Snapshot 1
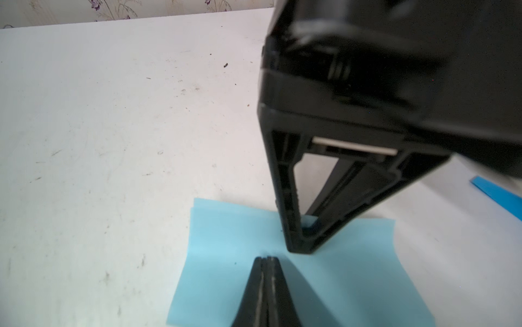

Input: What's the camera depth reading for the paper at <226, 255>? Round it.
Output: 0.10 m
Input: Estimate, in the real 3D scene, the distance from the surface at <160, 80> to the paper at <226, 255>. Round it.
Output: 0.21 m
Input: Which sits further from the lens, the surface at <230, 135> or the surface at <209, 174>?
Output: the surface at <230, 135>
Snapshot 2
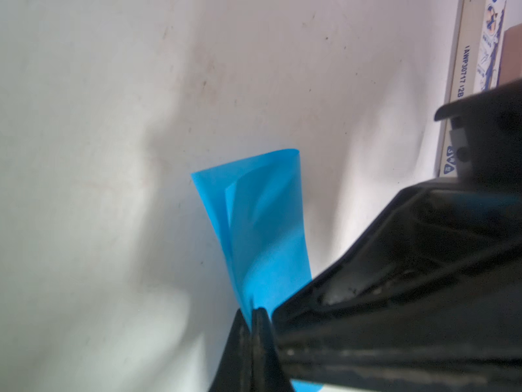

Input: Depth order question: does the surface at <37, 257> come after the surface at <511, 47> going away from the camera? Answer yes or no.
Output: no
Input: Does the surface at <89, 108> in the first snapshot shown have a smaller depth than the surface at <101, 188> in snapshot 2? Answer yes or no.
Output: no
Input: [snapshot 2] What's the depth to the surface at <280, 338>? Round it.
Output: 0.08 m
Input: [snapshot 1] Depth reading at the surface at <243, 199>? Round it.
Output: 0.13 m
